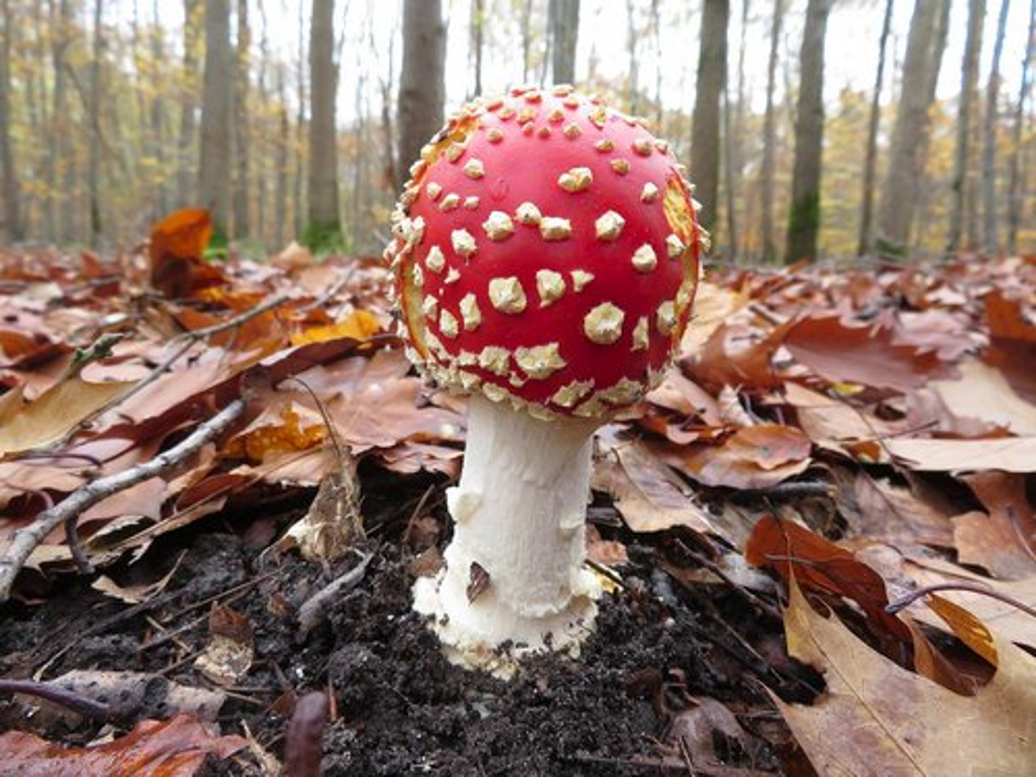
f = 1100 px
Question: Range to the fly agaric mushroom at x=535, y=340 in centimeters? No need to be exact. Just the number.
Answer: 22

Question: Determine whether the brown leaf at x=858, y=353 is located at a distance greater than 88 centimeters from the camera.
Answer: no

Question: Distance of the yellow leaf at x=340, y=330 from camera < 61 centimeters?
Answer: yes

Question: What's the camera depth reading for the white mushroom stem at x=514, y=541 in centimeters? No need to be exact. Just the number.
Answer: 24

Question: Check which of the twig on ground at x=330, y=595 and point x=423, y=429 is farther from the camera.
Answer: point x=423, y=429

Question: How far away from the viewer does point x=545, y=498 sit in centimeters? No need to be exact. Just the number.
Answer: 24

Question: What is the distance between the camera and point x=622, y=647 in centimeters? No need to be exact. Just the number.
Answer: 25

Question: What's the camera's distance to point x=504, y=450 in centimeters? No need to be exact. Just the number.
Answer: 24

